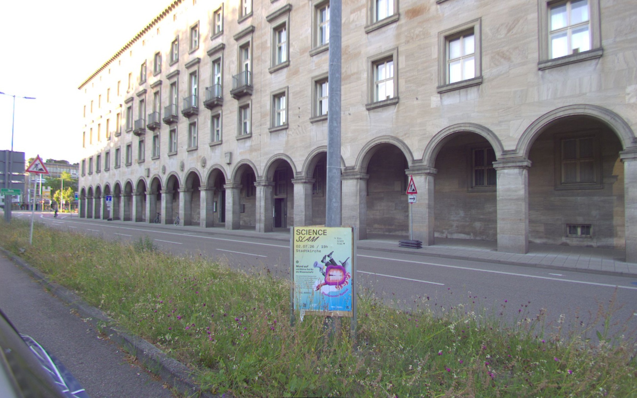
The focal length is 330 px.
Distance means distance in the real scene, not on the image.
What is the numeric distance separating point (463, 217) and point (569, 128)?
18.5ft

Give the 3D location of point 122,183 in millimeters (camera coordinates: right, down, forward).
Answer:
(-22361, -1688, 38824)

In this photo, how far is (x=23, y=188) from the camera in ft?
76.7

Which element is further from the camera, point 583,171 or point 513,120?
point 583,171

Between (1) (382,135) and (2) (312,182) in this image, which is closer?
(1) (382,135)

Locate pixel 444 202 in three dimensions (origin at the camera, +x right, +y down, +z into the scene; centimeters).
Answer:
(685, 25, 1728)

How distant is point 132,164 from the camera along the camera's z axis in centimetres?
3699

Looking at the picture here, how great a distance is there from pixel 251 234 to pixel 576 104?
17.2m

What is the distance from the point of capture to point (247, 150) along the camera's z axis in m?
23.1

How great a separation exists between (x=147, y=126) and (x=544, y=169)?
3319cm

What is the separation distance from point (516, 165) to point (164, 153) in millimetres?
29549

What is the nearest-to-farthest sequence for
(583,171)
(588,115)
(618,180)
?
(588,115), (618,180), (583,171)

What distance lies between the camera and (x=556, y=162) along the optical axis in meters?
14.2

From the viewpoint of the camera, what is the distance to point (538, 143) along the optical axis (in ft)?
48.0

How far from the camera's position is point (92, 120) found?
157 feet

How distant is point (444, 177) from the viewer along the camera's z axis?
17.3 m

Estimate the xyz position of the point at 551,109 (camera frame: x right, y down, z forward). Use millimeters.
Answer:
(8270, -2972, 11515)

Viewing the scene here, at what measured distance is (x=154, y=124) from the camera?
32192mm

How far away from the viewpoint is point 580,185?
13606 millimetres

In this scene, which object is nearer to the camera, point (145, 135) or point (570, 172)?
point (570, 172)

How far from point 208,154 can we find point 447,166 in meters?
18.0

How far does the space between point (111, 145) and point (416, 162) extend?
41000mm

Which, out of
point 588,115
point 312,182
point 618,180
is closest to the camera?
point 588,115
